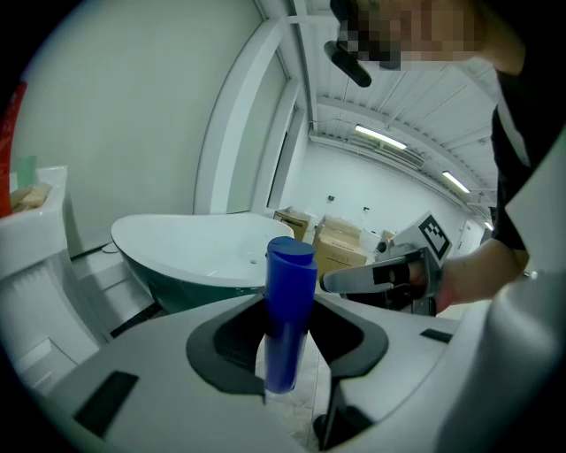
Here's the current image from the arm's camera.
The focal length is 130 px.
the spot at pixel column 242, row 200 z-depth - 1.64 m.
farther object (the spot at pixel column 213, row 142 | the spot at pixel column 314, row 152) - The spot at pixel column 314, row 152.
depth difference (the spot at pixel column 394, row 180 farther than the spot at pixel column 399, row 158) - 0.56 m.
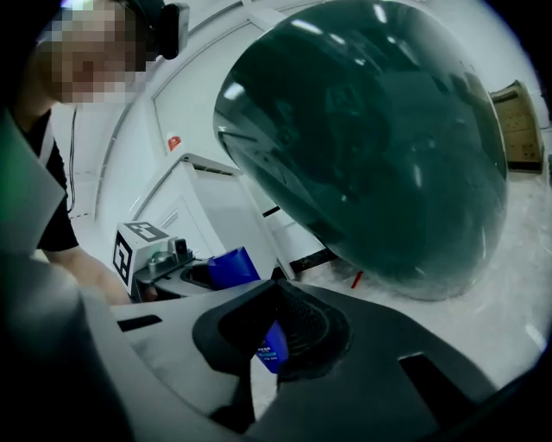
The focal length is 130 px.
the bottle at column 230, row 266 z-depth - 0.12 m.
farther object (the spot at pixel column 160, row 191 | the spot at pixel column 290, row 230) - The spot at pixel column 290, row 230.
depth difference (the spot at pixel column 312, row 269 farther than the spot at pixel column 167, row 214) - 0.45 m.
